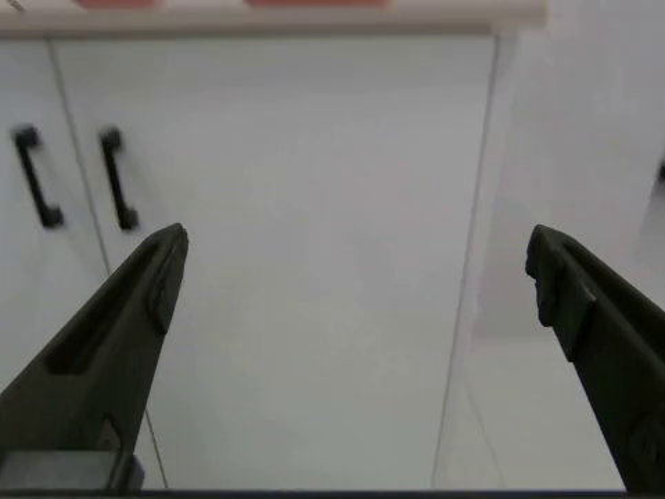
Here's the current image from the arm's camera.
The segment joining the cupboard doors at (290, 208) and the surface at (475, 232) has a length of 0.19 m.
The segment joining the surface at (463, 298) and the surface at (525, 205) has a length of 0.70 m.
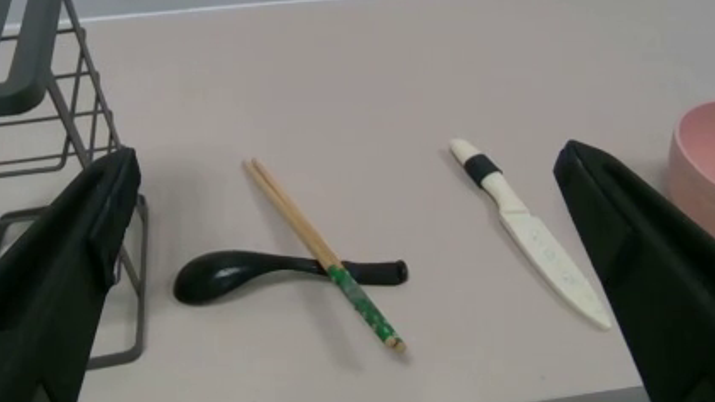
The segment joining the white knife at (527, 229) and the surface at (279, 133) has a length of 0.24 m.
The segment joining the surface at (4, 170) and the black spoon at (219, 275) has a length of 0.26 m.
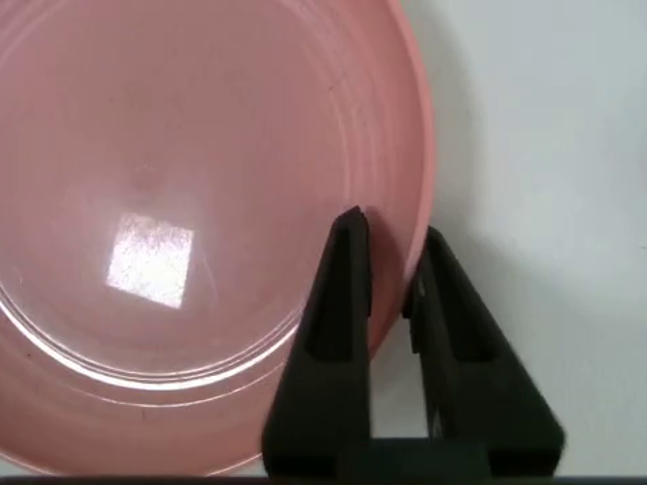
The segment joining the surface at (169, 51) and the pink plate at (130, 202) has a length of 0.05 m.
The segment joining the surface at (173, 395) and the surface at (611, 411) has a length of 0.14 m.
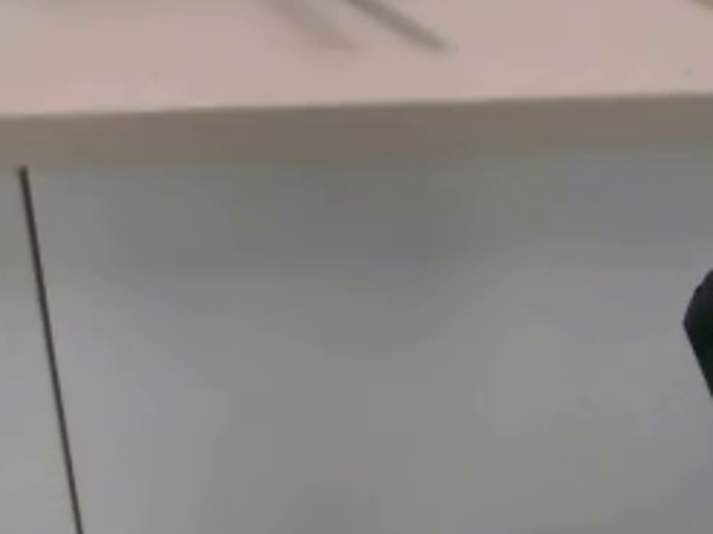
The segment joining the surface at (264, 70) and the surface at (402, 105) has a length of 0.05 m.
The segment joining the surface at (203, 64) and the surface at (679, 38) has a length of 0.17 m.
